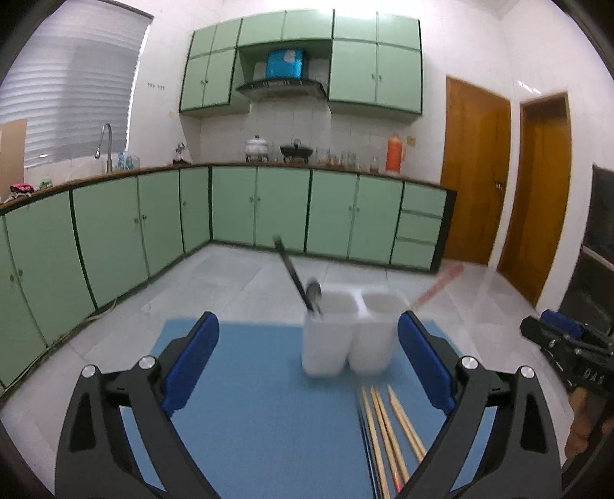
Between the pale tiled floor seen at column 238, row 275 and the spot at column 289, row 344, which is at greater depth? The pale tiled floor seen at column 238, row 275 is further away.
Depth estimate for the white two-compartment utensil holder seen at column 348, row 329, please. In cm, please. It's about 28.7 cm away.
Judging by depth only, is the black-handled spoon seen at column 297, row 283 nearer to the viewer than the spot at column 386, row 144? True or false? true
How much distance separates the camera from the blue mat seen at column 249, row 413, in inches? 9.9 in, roughly.
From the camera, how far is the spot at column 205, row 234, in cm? Roughly 207.3 cm from the viewpoint.
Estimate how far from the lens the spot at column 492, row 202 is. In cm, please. Roughly 202.4 cm.
